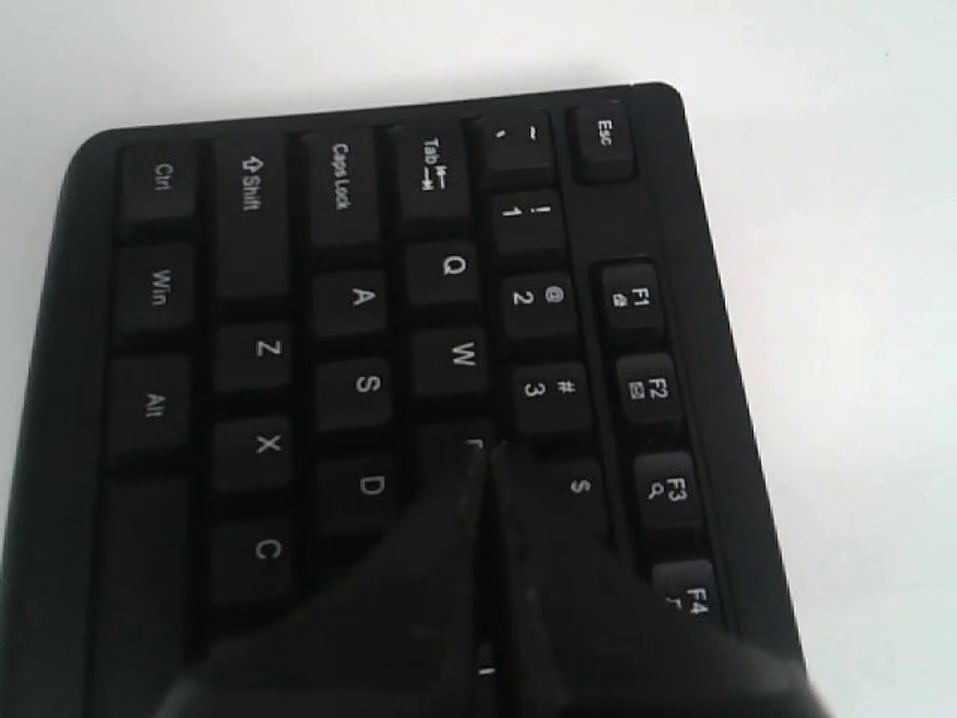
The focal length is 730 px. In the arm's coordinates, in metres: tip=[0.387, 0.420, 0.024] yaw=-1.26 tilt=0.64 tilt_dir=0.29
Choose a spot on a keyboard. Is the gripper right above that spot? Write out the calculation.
Keyboard: pixel (361, 299)
Where the gripper would land: (483, 537)
Gap right in the picture ≈ -0.024 m
Gap up in the picture ≈ 0.046 m
Picture right, in the arm's axes = (cos(yaw), sin(yaw)) = (cos(-1.26), sin(-1.26)) = (0.306, -0.952)
Picture up, in the arm's axes = (-sin(yaw), cos(yaw)) = (0.952, 0.306)
Move = gap right · picture right + gap up · picture up = -0.024 · (0.306, -0.952) + 0.046 · (0.952, 0.306) = (0.036, 0.037) m
New position = tip + move = (0.387, 0.420) + (0.036, 0.037) = (0.423, 0.457) m
Distance to move = √(0.036² + 0.037²) = 0.052 m
Lined up (within 0.02 m)? 0.052 ≥ 0.02, so no
